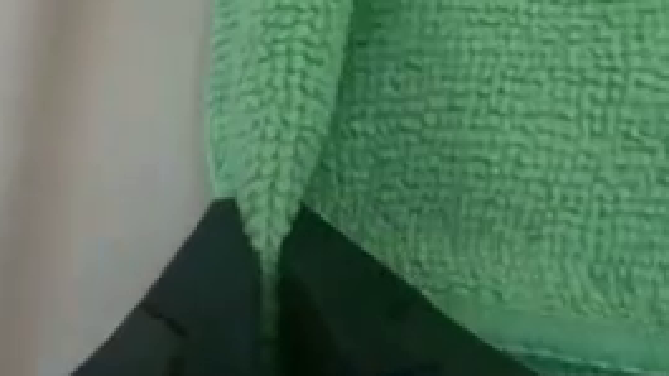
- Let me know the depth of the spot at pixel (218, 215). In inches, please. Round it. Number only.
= 4
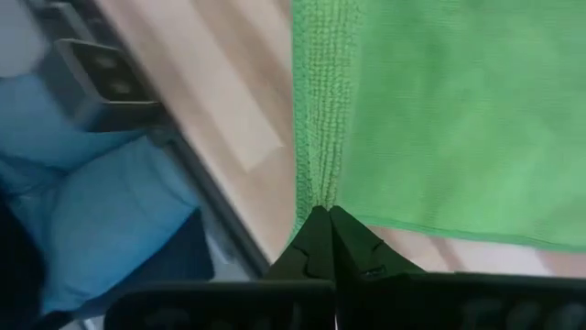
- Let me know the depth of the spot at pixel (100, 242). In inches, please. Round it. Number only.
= 18
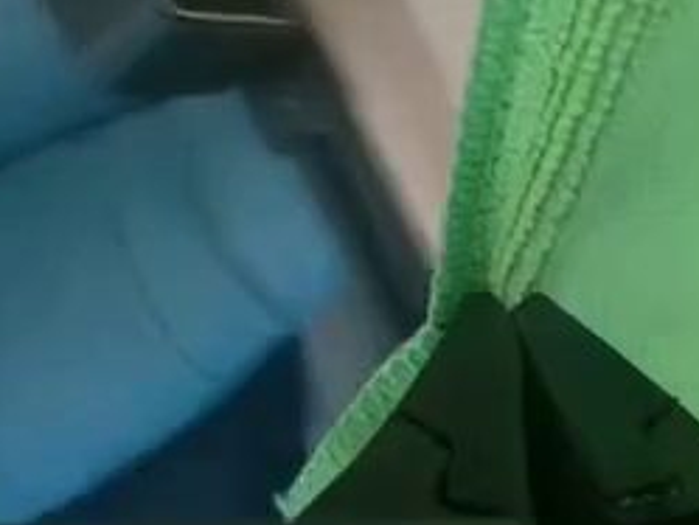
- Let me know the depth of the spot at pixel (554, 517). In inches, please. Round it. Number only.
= 3
